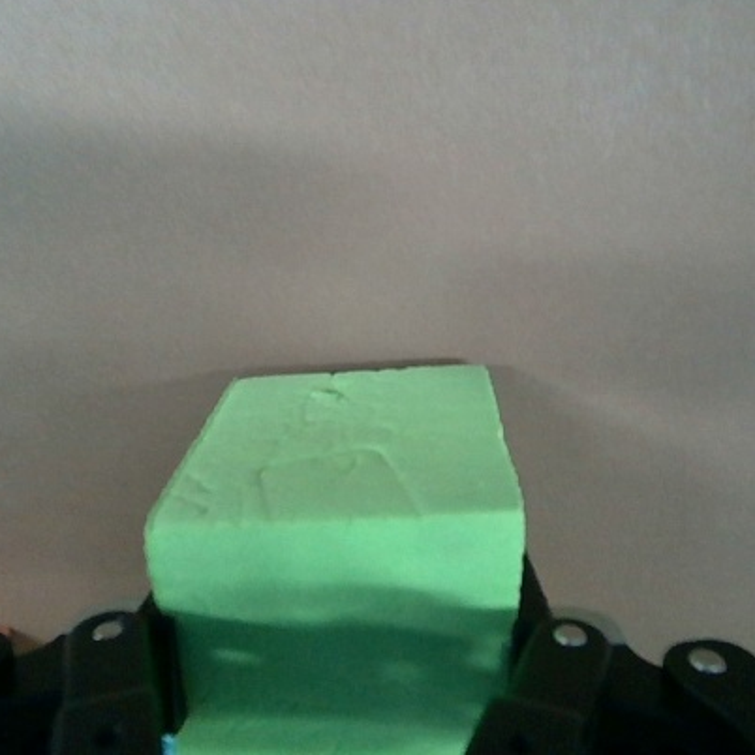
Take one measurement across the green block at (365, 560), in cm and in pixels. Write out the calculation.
Actual span ≈ 5.9 cm
Edge pixels: (147, 560), (521, 560)
Span in pixels = 521 - 147 = 374 px
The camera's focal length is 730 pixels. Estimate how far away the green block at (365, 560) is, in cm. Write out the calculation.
Distance = focal length * actual span / span in pixels = 730 * 5.9 / 374 = 11.5 cm
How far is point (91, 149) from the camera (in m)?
0.162
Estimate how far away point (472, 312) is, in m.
0.171
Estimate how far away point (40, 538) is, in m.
0.186
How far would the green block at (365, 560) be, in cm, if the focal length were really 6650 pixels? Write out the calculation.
Distance = focal length * actual span / span in pixels = 6650 * 5.9 / 374 = 104.9 cm
